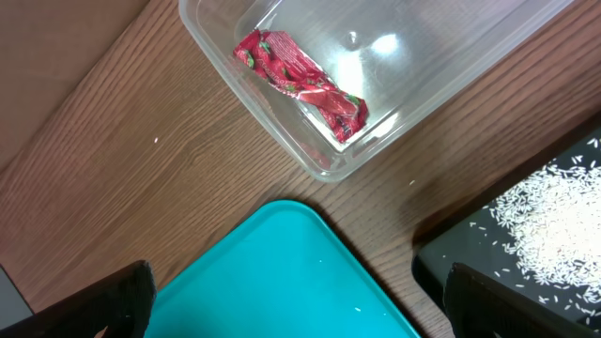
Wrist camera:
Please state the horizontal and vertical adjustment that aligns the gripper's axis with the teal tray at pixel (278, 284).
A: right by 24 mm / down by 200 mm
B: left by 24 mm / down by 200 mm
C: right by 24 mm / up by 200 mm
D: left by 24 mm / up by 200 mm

B

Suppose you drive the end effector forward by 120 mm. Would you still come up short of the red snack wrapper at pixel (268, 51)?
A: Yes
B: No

A

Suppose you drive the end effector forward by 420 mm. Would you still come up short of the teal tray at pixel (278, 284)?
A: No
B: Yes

A

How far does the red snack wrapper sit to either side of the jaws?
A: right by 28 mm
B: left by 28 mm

B

